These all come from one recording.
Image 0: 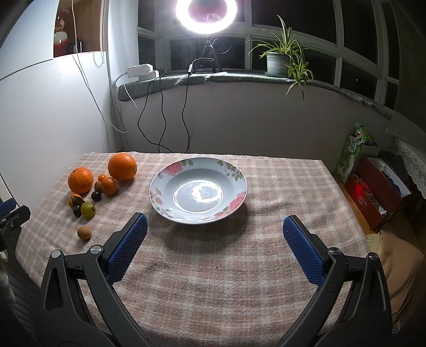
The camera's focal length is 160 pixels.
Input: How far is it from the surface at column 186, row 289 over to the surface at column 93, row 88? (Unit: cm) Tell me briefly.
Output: About 75.9 cm apart.
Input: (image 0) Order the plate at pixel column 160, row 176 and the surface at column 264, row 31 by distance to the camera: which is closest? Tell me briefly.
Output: The plate at pixel column 160, row 176 sits closer.
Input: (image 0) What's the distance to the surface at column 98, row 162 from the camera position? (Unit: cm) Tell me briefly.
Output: Close to 42.6 cm.
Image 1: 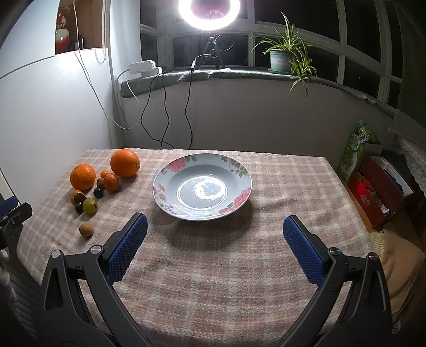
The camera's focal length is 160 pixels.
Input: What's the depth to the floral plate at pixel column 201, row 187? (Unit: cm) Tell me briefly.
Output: 31.7 cm, roughly.
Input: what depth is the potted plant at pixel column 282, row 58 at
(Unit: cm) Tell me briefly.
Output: Depth: 52.7 cm.
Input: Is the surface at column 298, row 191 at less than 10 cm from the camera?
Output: no
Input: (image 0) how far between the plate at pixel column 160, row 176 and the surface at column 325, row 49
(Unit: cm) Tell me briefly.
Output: It's about 162.7 cm.
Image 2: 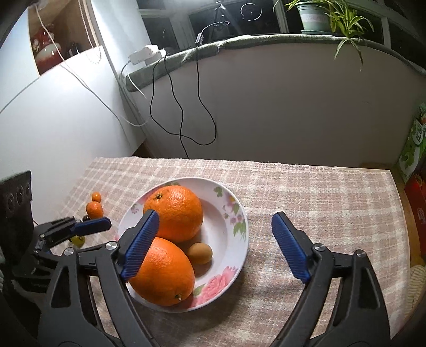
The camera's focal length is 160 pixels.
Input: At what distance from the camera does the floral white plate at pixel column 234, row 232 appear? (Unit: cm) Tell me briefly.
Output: That's 16.6 cm.
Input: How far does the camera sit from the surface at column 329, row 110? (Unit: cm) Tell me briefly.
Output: It's 38.7 cm away.
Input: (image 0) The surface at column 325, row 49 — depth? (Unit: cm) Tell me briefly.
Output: About 89.4 cm from the camera.
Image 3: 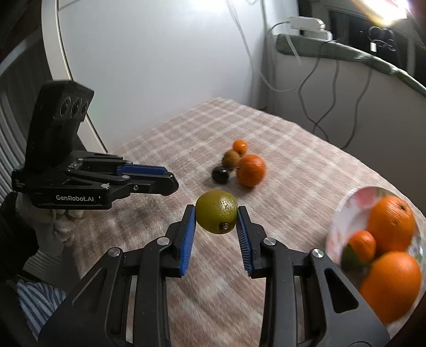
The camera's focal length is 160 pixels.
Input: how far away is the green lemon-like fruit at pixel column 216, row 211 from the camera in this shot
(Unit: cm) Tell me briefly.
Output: 10.8 cm, roughly.
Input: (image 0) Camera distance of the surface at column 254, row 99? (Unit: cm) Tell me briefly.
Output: The surface at column 254, row 99 sits about 60.5 cm away.
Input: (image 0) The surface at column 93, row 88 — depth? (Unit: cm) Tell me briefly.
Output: 49.4 cm.
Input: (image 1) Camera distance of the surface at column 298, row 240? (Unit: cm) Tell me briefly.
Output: It's roughly 8.2 cm from the lens.
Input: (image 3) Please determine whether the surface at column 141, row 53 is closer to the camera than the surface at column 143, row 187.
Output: no
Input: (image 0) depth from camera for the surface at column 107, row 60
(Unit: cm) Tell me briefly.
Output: I'd estimate 51.9 cm.
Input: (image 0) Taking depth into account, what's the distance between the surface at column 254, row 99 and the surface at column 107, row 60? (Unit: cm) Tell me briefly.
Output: Close to 70.6 cm.
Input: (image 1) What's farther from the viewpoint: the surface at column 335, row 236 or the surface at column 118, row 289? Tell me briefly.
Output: The surface at column 335, row 236.
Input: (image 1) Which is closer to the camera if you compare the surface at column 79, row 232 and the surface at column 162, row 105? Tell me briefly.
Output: the surface at column 79, row 232
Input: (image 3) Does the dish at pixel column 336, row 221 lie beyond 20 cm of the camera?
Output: no
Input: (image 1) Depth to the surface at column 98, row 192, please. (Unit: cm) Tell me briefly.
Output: About 29.8 cm.
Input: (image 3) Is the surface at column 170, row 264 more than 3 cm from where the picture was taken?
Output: yes
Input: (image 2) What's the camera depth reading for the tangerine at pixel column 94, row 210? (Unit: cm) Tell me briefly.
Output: The depth is 24.7 cm.
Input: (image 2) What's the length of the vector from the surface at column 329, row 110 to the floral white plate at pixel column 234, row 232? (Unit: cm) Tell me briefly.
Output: Close to 46.8 cm.
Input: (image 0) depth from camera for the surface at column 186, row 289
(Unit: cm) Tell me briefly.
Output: 16.8 cm.
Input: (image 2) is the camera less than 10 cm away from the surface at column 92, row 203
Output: no
